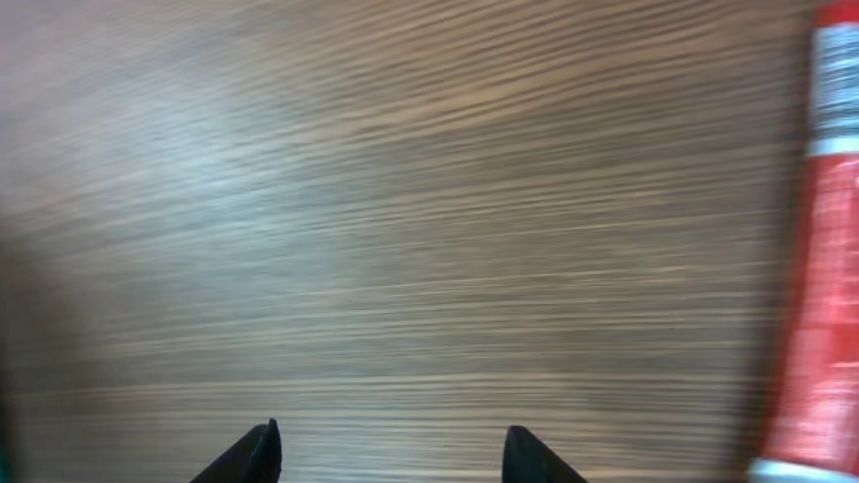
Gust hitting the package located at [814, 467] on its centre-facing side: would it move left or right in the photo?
right
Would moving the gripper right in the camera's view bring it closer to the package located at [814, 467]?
yes
